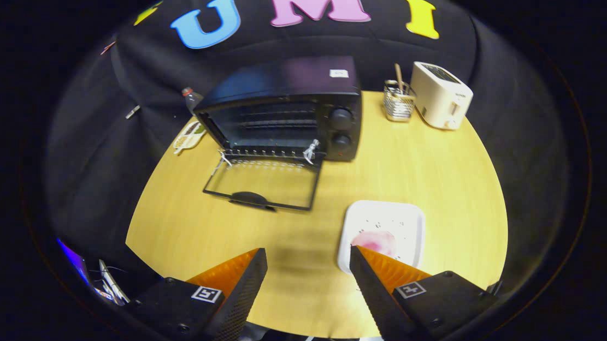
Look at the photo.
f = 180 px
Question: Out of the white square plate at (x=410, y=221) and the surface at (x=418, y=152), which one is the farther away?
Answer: the surface at (x=418, y=152)

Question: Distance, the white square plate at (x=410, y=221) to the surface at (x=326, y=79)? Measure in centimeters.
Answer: approx. 34.5 cm

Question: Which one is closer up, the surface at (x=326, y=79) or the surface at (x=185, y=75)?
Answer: the surface at (x=326, y=79)

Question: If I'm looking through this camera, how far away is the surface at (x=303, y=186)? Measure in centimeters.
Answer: approx. 38.6 cm

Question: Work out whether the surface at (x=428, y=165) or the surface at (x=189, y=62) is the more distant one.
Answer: the surface at (x=189, y=62)

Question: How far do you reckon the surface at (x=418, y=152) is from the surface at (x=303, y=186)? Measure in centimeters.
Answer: approx. 31.7 cm

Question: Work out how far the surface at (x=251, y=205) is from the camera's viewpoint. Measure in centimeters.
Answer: approx. 37.5 cm

